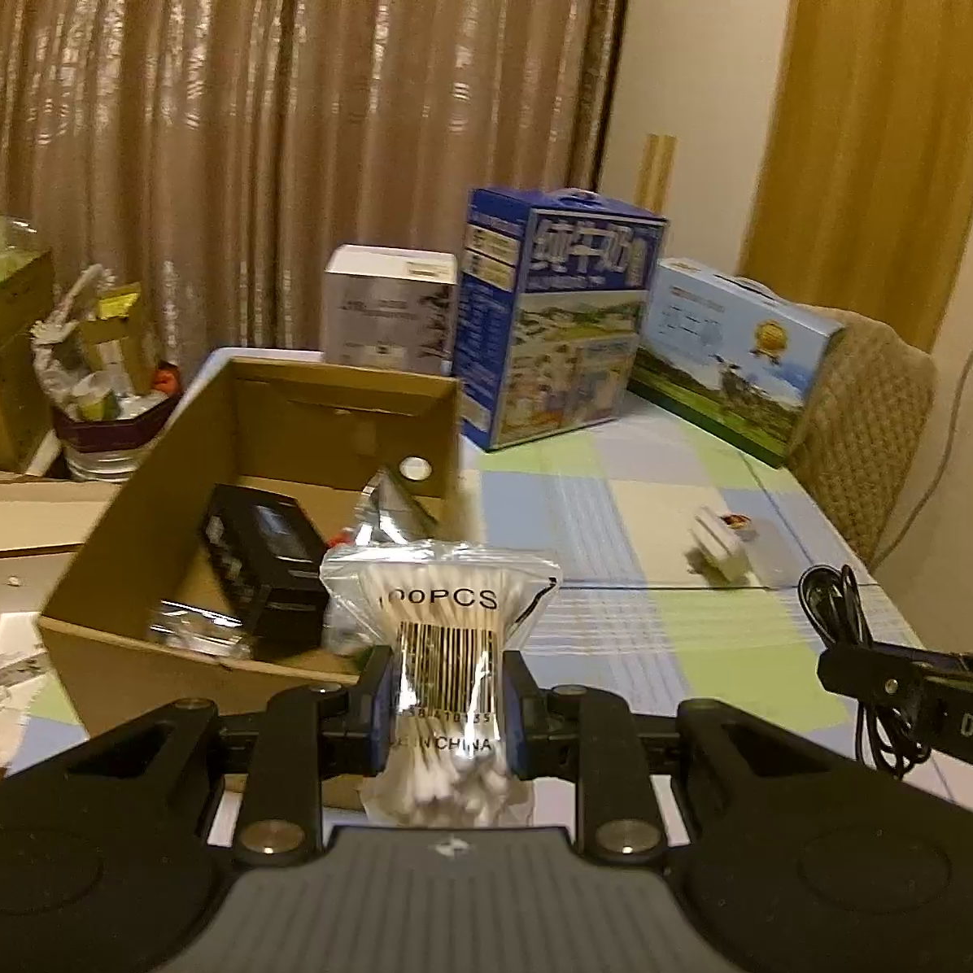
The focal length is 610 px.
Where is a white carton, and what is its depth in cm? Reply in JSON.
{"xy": [386, 306], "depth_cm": 61.4}
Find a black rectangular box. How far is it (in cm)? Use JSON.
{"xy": [268, 562], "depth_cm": 40.2}
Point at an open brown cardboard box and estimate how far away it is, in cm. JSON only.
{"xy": [135, 556], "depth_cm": 36.6}
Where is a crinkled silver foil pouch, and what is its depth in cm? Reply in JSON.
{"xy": [386, 513], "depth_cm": 43.8}
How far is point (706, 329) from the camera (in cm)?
75.6
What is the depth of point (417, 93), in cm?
132.9
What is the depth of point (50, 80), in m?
1.102
